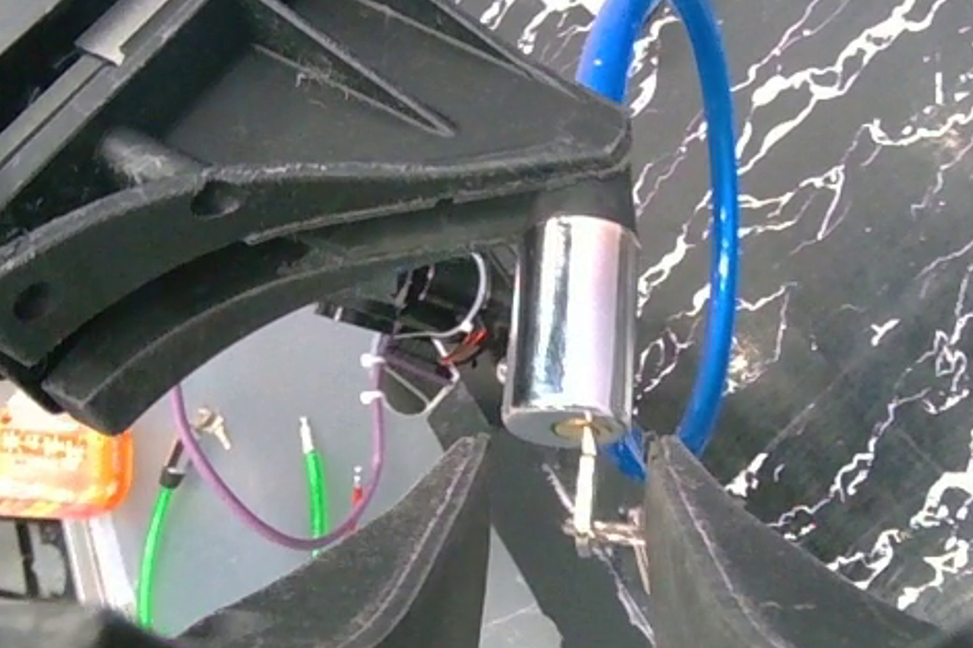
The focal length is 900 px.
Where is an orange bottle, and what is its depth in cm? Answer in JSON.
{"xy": [42, 473], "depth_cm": 79.9}
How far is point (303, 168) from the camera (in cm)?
15.9
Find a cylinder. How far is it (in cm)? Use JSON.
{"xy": [572, 344], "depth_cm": 16.5}
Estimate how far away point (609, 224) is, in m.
0.176
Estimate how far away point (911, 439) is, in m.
0.424
